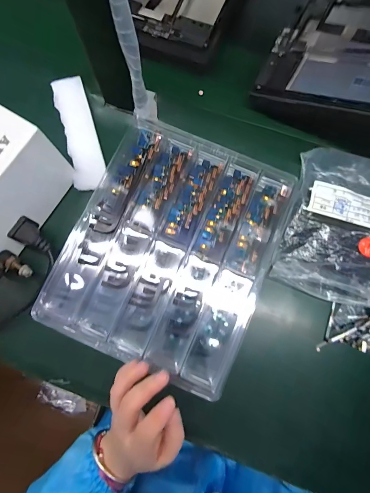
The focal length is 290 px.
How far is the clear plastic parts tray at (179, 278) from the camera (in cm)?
33.6
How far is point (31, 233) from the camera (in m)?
0.32
